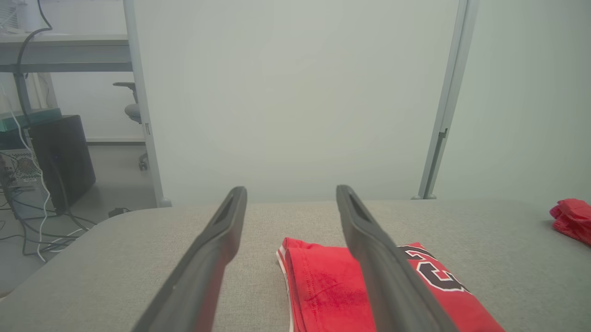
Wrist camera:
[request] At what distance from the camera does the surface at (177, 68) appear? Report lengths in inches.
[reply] 26.1 in from the camera.
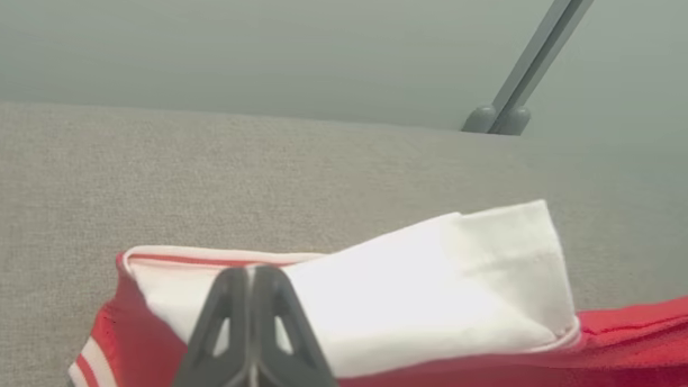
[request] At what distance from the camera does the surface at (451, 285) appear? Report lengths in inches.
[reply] 5.8 in from the camera.
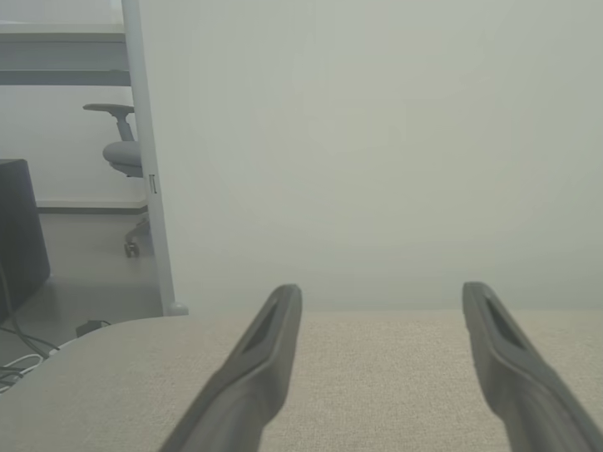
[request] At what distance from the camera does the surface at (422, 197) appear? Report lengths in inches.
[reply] 30.9 in from the camera.
